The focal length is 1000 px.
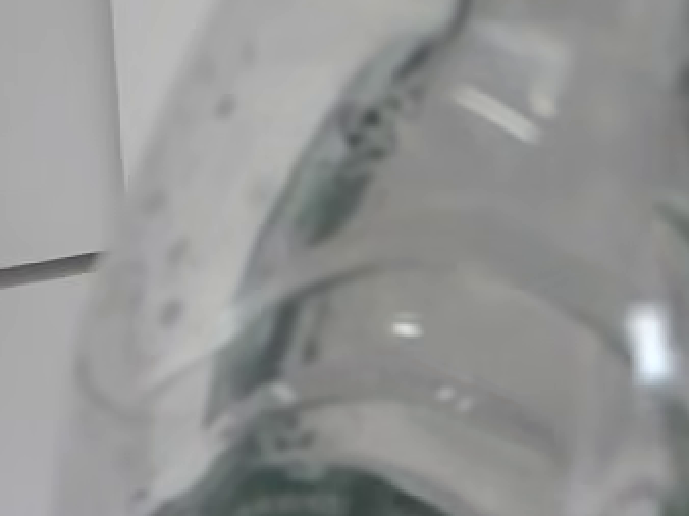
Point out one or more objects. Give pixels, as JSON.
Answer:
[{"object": "clear bottle", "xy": [496, 364]}]

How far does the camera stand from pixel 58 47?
399 millimetres

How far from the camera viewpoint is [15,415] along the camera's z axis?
1.360 feet

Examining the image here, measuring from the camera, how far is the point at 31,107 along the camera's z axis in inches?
15.56

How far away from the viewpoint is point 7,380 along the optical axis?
0.41m

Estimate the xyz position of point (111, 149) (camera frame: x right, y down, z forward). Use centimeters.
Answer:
(-9.6, -4.4, 42.0)

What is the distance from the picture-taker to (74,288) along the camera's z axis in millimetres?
419

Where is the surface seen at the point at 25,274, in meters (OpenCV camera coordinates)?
(-0.126, 0.007, 0.405)

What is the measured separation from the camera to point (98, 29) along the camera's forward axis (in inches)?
16.11

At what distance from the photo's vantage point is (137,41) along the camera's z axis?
1.310 feet

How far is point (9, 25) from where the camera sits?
0.39 meters
